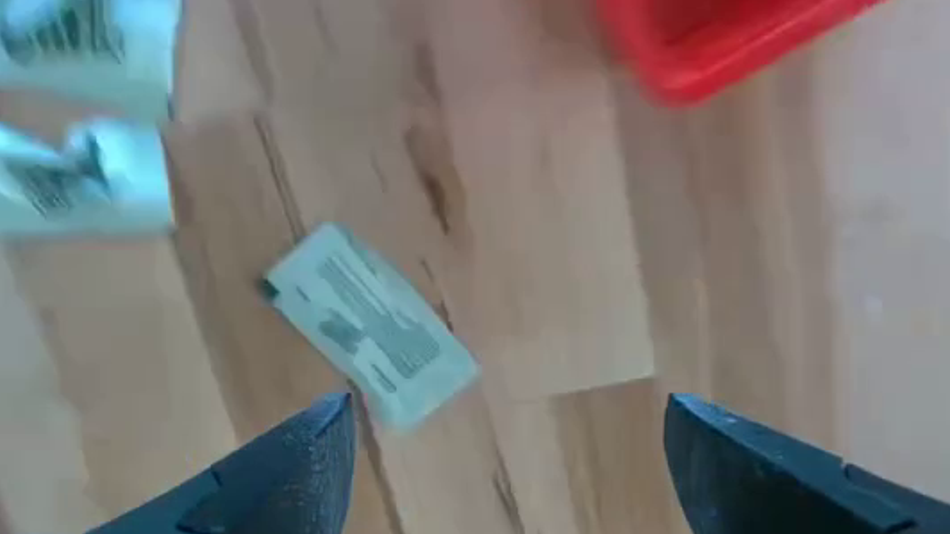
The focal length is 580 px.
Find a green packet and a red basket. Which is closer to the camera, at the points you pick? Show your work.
Green packet: pixel (90, 188), depth ~ 16.8 cm
Red basket: pixel (768, 22), depth ~ 10.2 cm
Compare the depths: 10.2 < 16.8
Answer: red basket
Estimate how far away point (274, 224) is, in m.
0.170
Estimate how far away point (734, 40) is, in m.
0.103
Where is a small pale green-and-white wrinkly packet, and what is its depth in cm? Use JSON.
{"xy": [74, 45], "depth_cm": 16.0}
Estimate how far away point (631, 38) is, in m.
0.100
